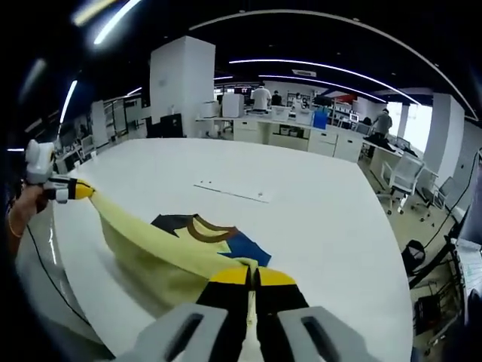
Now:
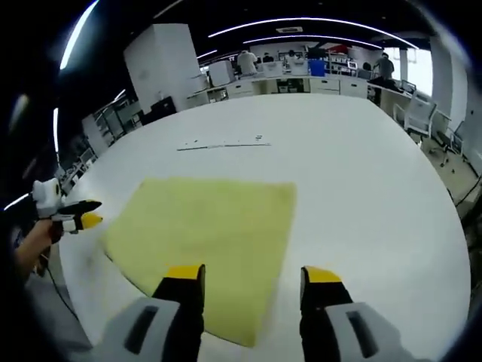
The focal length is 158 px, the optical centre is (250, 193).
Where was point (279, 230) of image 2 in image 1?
[268, 264]
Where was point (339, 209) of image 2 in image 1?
[306, 257]
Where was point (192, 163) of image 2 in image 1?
[207, 202]
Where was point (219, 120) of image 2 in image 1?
[228, 164]
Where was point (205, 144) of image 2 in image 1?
[218, 188]
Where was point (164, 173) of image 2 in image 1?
[182, 204]
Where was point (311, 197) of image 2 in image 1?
[290, 247]
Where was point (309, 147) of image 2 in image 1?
[296, 210]
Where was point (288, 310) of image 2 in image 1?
hidden
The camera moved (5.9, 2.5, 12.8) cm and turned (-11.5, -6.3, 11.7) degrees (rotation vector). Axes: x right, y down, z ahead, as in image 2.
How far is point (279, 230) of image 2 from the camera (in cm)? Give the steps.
In image 1: (268, 264)
Lens distortion: too large to triangulate
Estimated depth ≈ 19.0 cm
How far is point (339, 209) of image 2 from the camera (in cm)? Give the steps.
In image 1: (306, 257)
Lens distortion: too large to triangulate
Estimated depth ≈ 19.1 cm
